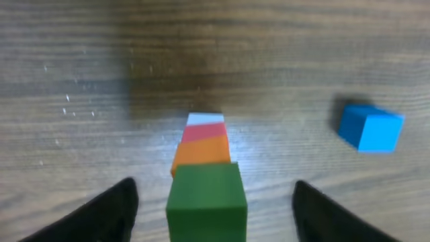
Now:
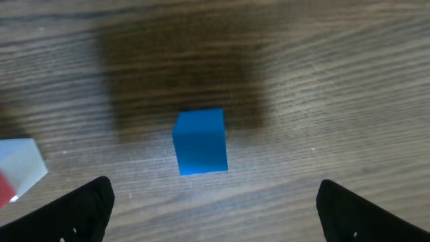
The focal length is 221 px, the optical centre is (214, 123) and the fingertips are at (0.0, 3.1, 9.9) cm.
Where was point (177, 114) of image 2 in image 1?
[345, 104]
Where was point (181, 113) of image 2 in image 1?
[349, 105]
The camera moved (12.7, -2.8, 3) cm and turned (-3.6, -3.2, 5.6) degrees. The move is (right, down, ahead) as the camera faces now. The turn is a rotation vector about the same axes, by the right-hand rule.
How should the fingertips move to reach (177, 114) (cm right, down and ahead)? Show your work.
In image 1: (345, 104)
Lens distortion: small
With the camera's turn undone = (345, 104) rotated by (3.6, 3.2, -5.6) degrees = (360, 75)
Shift in x = 360 - 177 = 183 px
Pixels from centre = 360 - 214 = 146 px
Depth = (focal length × move right - pixels from centre × move ahead) / shift = (221 × 12.7 - 146 × 3) / 183 = (2806.7 - 438) / 183 = 2368.7 / 183 = 12.9 cm
Right of the camera = (x - centre x) × depth / focal length = (177 - 214) × 12.9 / 221 = -2.2 cm
Down from the camera = (y - centre y) × depth / focal length = (114 - 123) × 12.9 / 221 = -0.5 cm
From the fingertips = (right, down, depth) - fingertips = (-2.2, -0.5, 12.9) - (0.0, 3.1, 9.9) = (-2.2, -3.6, 3.0) cm
Would closing now pinch that exact spot? no
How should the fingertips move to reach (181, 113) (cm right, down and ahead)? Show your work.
In image 1: (349, 105)
Lens distortion: small
With the camera's turn undone = (349, 105) rotated by (3.6, 3.2, -5.6) degrees = (365, 76)
Shift in x = 365 - 181 = 184 px
Pixels from centre = 365 - 214 = 151 px
Depth = (focal length × move right - pixels from centre × move ahead) / shift = (221 × 12.7 - 151 × 3) / 184 = (2806.7 - 453) / 184 = 2353.7 / 184 = 12.8 cm
Right of the camera = (x - centre x) × depth / focal length = (181 - 214) × 12.8 / 221 = -1.9 cm
Down from the camera = (y - centre y) × depth / focal length = (113 - 123) × 12.8 / 221 = -0.6 cm
From the fingertips = (right, down, depth) - fingertips = (-1.9, -0.6, 12.8) - (0.0, 3.1, 9.9) = (-1.9, -3.7, 2.9) cm
Would closing now pinch that exact spot? no
